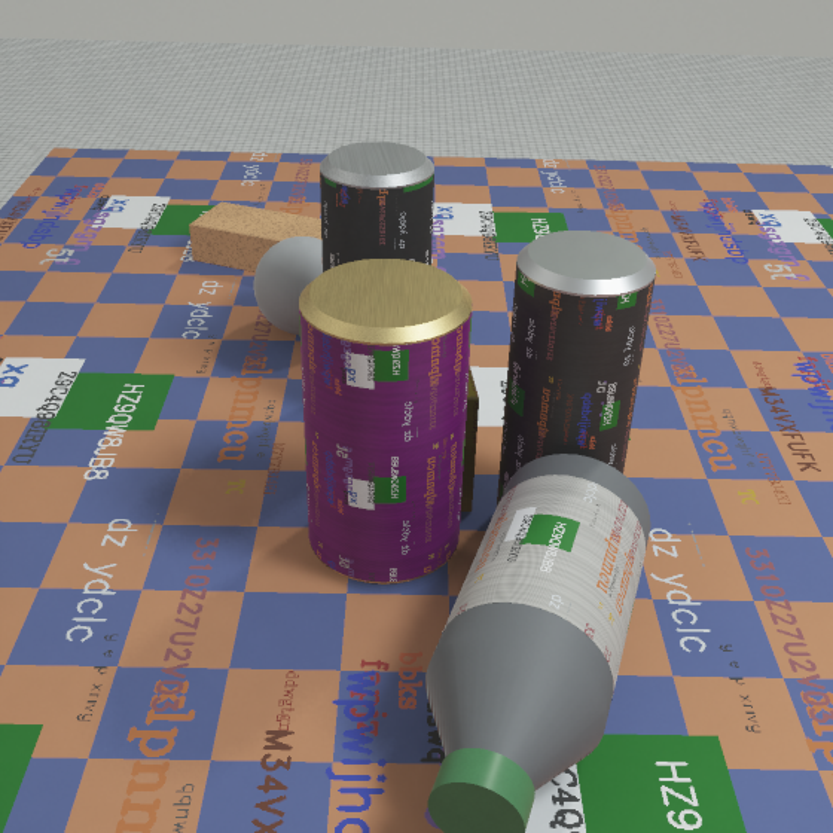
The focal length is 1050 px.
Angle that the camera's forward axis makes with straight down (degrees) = 57
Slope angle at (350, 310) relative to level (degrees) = 0
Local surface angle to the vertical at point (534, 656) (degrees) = 57
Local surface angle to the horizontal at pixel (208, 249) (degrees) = 90
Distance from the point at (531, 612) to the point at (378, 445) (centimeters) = 9.2
